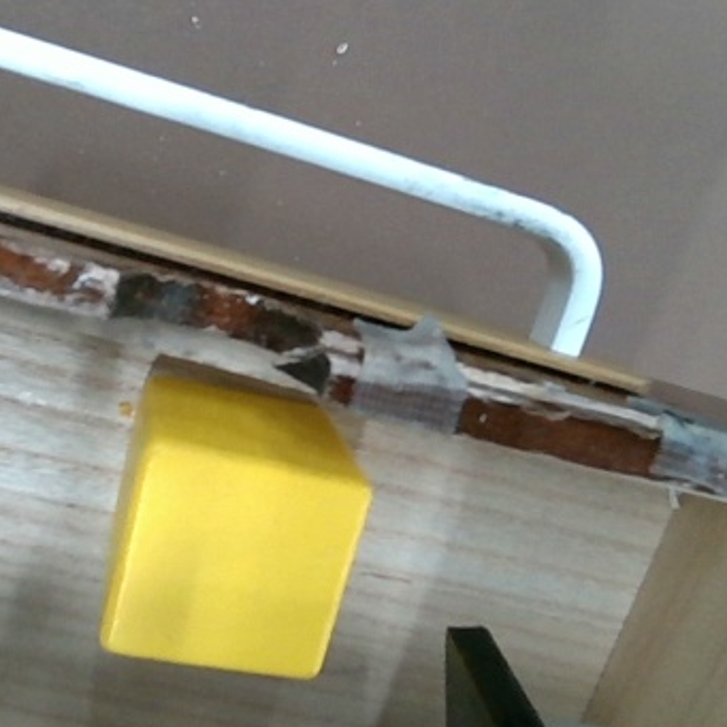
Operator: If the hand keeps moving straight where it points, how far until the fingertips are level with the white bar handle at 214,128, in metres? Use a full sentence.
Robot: The approach-axis offset between the TCP and the white bar handle at 214,128 is 0.013 m.
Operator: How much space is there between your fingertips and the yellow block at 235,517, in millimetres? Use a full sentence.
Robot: The yellow block at 235,517 sits 28 mm from the gripper's fingertips.
